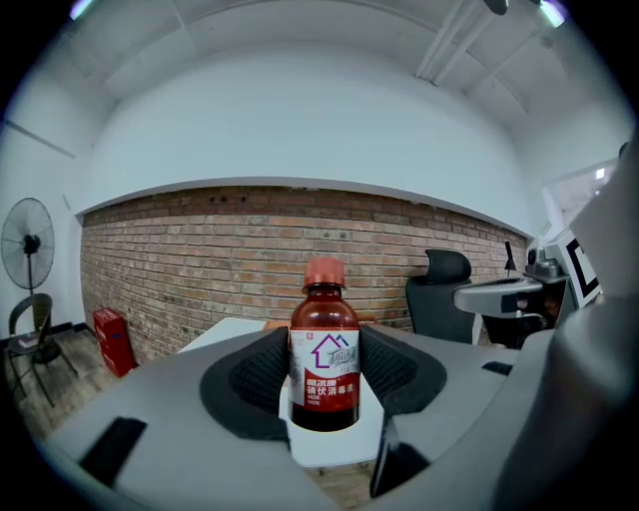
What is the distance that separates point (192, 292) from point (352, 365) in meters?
0.925

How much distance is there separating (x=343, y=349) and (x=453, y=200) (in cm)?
98.8

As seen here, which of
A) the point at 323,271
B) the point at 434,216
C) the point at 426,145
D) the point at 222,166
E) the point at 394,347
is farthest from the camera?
the point at 434,216

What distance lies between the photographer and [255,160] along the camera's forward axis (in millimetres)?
553

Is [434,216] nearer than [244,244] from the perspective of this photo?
No

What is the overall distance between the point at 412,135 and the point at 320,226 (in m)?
0.722

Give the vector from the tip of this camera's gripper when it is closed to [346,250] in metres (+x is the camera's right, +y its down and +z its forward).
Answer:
(0.124, -0.079, 0.622)

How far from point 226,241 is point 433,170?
114.2 cm

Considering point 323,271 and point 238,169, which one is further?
point 238,169

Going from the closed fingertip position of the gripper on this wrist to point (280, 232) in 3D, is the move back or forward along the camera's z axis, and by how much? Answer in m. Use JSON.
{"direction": "forward", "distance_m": 0.596}

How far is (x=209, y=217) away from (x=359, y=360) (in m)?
0.887

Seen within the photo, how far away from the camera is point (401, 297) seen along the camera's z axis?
2.471 feet

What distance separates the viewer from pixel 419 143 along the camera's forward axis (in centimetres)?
61.5

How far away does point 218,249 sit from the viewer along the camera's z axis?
0.676 m

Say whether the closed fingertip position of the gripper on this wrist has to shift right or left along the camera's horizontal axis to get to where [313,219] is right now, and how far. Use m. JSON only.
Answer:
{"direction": "left", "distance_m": 0.043}

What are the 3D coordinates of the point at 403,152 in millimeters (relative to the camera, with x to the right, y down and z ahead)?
(417, -515, 609)

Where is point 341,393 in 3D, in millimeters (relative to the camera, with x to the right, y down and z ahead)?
(13, 82, 70)

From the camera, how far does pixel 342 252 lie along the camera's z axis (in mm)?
730

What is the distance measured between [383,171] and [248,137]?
64.1cm

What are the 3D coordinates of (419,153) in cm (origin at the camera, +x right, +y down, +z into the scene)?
(52.3, -53.7, 61.6)

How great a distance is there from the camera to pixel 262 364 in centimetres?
6.2

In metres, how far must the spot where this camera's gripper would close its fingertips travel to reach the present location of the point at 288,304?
0.643

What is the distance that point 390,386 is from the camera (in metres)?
0.058

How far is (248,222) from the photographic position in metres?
0.692

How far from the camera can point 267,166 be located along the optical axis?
55.9 cm

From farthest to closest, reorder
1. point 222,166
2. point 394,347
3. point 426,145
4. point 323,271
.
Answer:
point 426,145, point 222,166, point 323,271, point 394,347
